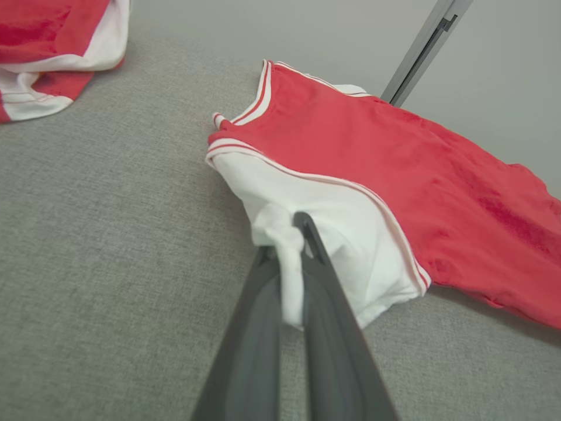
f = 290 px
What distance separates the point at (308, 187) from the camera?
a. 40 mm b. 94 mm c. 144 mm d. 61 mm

c. 144 mm

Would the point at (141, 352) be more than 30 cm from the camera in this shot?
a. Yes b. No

b. No

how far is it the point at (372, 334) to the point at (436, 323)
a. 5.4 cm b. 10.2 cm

a. 5.4 cm

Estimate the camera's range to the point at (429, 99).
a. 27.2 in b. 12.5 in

a. 27.2 in

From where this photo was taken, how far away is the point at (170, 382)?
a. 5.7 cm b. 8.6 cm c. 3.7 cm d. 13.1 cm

d. 13.1 cm

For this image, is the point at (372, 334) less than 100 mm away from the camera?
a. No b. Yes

a. No

